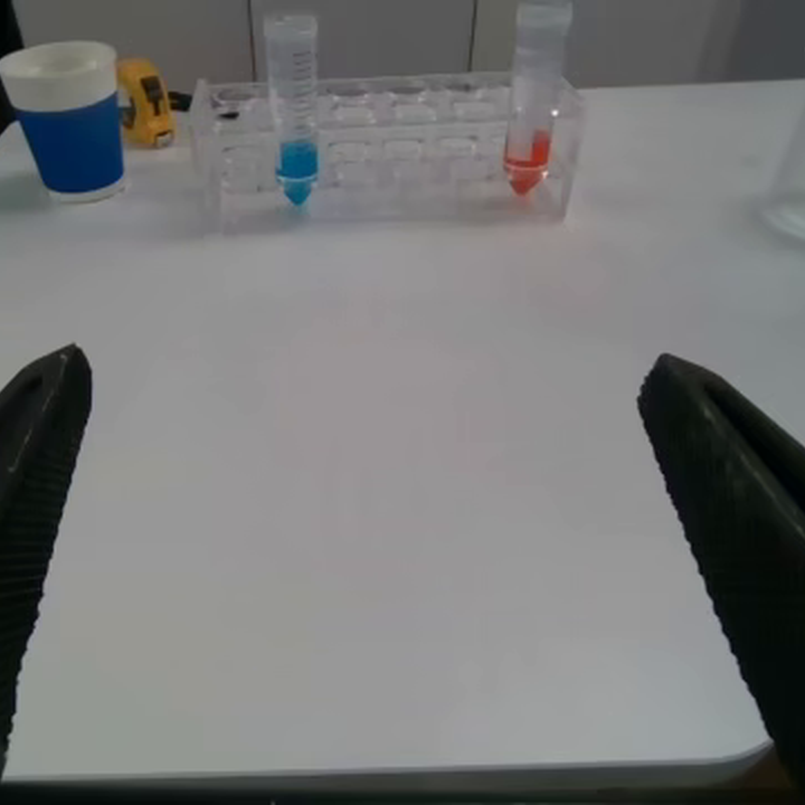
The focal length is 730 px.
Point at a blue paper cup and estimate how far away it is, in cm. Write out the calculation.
Position in the image: (59, 77)
Opposite edges: (54, 42), (66, 201)
Size in the image = √((66 − 54)² + (201 − 42)²) = 159 px
Physical size ≈ 10.8 cm
Depth = focal length × physical size / size in the image = 730 × 10.8 / 159 = 49.6 cm
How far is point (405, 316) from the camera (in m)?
0.392
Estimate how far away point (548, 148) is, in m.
0.445
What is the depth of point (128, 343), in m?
0.386
